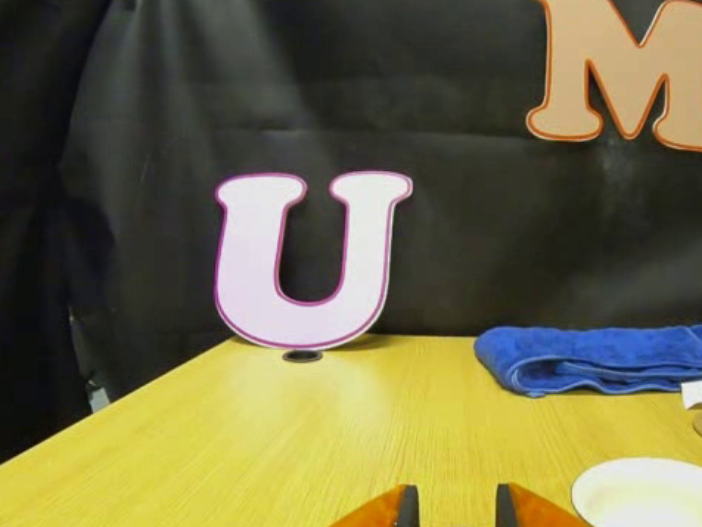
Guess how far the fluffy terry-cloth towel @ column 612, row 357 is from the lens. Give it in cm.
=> roughly 46.2 centimeters
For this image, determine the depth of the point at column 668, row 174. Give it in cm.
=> roughly 59.0 centimeters
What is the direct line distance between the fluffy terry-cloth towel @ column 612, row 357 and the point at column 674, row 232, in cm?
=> roughly 30.8 centimeters
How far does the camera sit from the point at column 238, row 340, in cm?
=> roughly 70.0 centimeters
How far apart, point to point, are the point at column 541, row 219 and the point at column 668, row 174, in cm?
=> roughly 22.4 centimeters
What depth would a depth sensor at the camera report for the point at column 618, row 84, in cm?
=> roughly 57.8 centimeters
